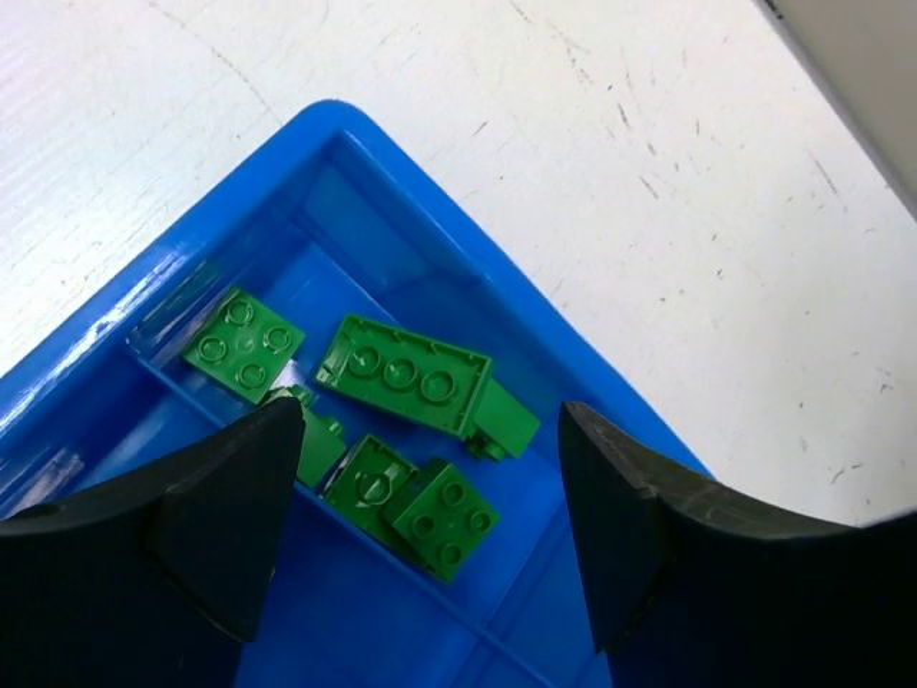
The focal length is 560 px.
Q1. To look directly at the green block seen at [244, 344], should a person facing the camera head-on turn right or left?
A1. right

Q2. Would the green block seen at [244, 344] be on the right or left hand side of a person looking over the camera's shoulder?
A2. left

